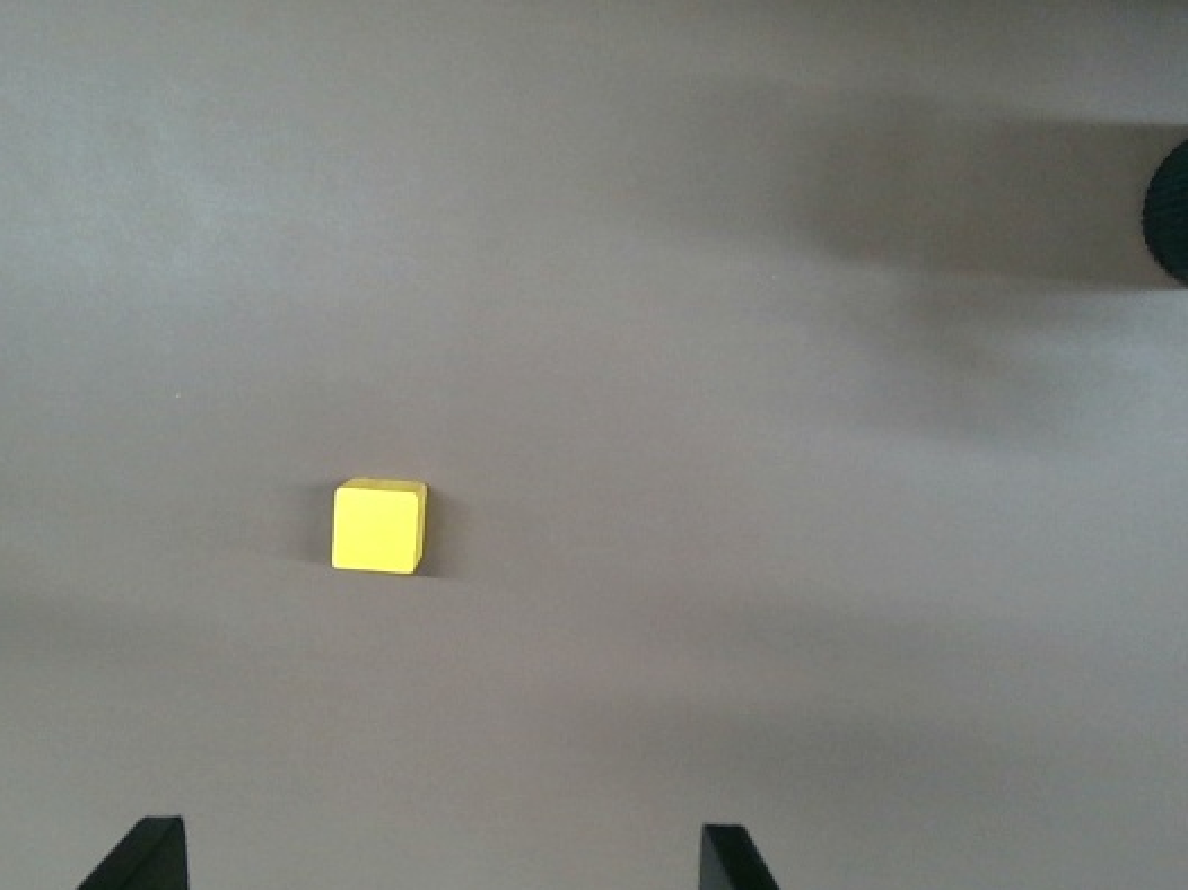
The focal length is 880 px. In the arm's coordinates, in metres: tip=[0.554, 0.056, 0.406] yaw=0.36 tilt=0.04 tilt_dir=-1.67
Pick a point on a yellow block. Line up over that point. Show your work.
Yellow block: pixel (382, 527)
Where the gripper would land: (496, 526)
Offset right in the image ≈ -0.066 m
Offset up in the image ≈ 0.008 m
Image right, in the arm's axes = (cos(yaw), sin(yaw)) = (cos(0.36), sin(0.36)) = (0.936, 0.352)
Image up, in the arm's axes = (-sin(yaw), cos(yaw)) = (-0.352, 0.936)
Move = offset right × image right + offset up × image up = -0.066 × (0.936, 0.352) + 0.008 × (-0.352, 0.936) = (-0.065, -0.016) m
Target = tip + move = (0.554, 0.056) + (-0.065, -0.016) = (0.489, 0.040) m
Length of the move = √((-0.065)² + (-0.016)²) = 0.067 m
Already lined up (within 0.02 m)? 0.067 ≥ 0.02, so no
